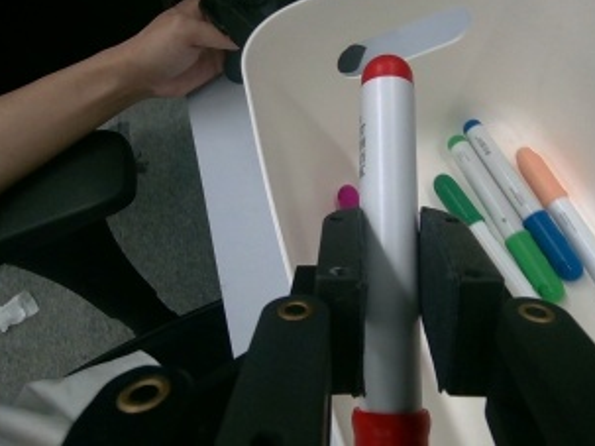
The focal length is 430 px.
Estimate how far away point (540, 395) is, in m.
0.05
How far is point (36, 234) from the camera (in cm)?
33.3
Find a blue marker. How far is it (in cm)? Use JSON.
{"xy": [539, 224], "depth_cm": 26.7}
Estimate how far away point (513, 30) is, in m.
0.26
